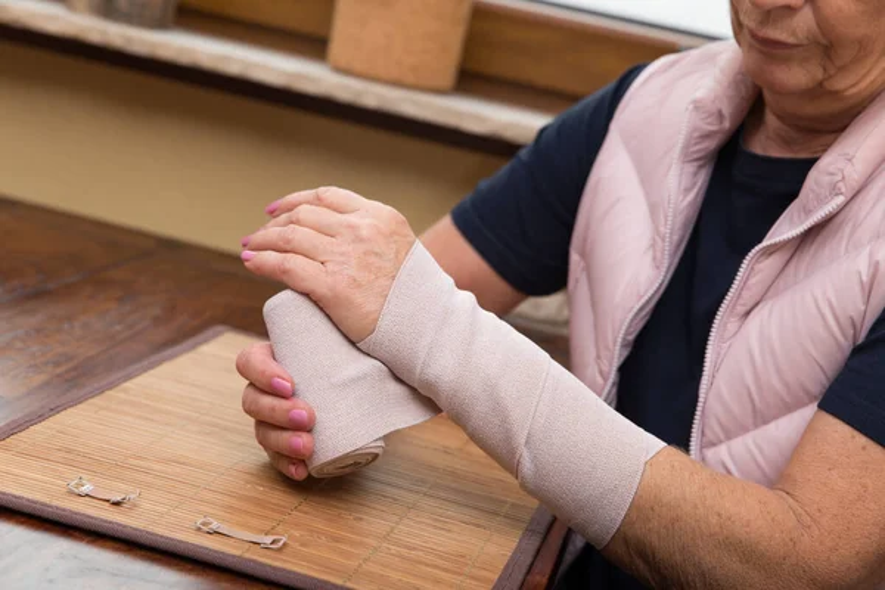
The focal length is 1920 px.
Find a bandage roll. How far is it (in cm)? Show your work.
Position in the image: (339, 387)
Edge pixels: (275, 295), (382, 452)
Span in pixels = √((382 - 275)² + (452 - 295)²) = 190 px
True span ≈ 11.6 cm
Depth = focal length × true span / span in pixels = 1920 × 11.6 / 190 = 117.2 cm
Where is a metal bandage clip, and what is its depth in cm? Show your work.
Position in the image: (239, 534)
Edge pixels: (196, 522), (285, 543)
Span in pixels = √((285 - 196)² + (543 - 522)²) = 91 px
True span ≈ 5.0 cm
Depth = focal length × true span / span in pixels = 1920 × 5.0 / 91 = 105.5 cm
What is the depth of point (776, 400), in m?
1.252
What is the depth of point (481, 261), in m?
1.528
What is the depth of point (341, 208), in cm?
121.3
